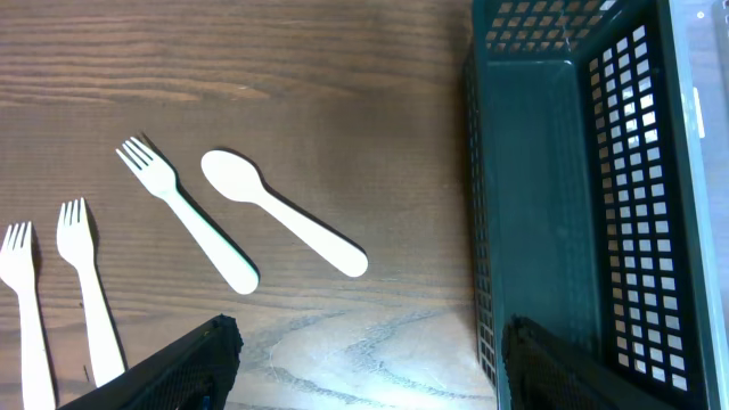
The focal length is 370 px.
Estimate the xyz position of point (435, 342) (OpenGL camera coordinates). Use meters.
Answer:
(0.056, -0.111, -0.299)

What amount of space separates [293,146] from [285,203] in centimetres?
4.9

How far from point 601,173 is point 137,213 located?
1.254 ft

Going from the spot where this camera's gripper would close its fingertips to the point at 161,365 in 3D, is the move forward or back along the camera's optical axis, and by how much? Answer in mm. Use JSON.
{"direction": "back", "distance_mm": 28}

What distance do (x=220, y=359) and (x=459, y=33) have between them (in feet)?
1.07

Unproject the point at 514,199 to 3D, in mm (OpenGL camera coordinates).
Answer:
(123, 5, -308)

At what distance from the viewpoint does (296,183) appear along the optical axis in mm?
312

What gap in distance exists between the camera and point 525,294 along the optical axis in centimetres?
30.0

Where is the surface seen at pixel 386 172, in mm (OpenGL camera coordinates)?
(17, 28, -313)

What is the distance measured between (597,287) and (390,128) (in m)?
0.22

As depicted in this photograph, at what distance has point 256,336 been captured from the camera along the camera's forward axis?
0.980 ft

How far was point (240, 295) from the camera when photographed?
0.30 metres

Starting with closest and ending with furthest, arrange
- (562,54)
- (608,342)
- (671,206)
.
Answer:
1. (671,206)
2. (608,342)
3. (562,54)

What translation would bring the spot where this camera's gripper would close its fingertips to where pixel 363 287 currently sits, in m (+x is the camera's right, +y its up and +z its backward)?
(-0.002, -0.033, -0.208)

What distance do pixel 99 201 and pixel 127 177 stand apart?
0.098 feet

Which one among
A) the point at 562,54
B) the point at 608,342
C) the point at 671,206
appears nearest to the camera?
the point at 671,206

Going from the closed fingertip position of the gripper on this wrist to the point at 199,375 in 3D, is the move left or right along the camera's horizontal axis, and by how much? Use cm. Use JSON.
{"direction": "left", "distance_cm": 3.5}

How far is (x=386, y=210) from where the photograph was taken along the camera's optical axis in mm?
310

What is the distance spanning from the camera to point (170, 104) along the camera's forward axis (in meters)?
0.32

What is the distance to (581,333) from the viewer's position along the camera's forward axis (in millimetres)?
297

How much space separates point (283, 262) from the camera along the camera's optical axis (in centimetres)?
30.5

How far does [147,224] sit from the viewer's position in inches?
12.09

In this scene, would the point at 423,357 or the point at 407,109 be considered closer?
the point at 423,357

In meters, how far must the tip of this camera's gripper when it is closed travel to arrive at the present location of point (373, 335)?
0.22

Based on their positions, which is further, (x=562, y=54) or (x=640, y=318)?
(x=562, y=54)

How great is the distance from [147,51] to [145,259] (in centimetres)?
18.1
